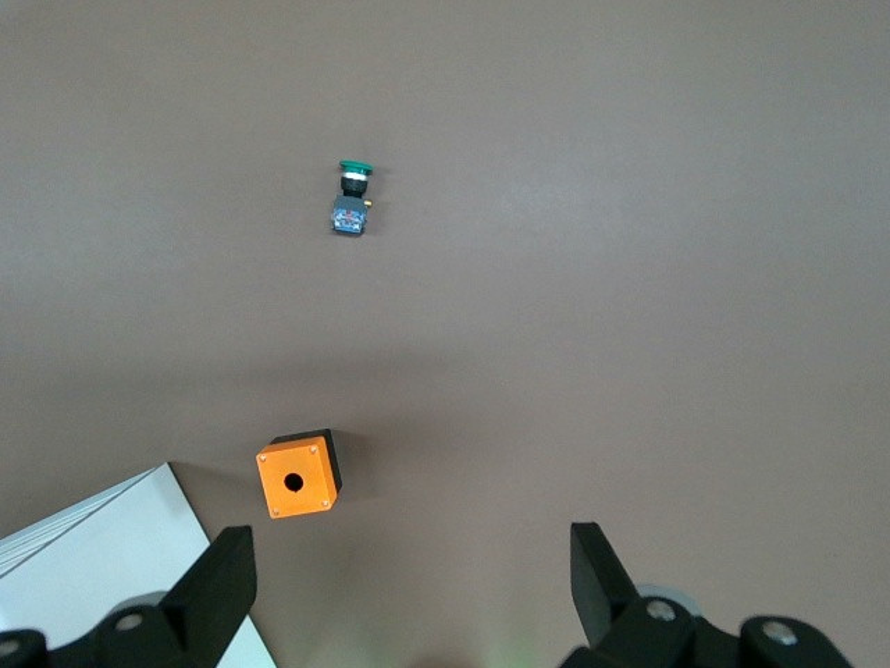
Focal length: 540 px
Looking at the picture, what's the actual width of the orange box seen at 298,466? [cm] ~8.6 cm
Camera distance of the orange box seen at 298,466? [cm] ~60.9 cm
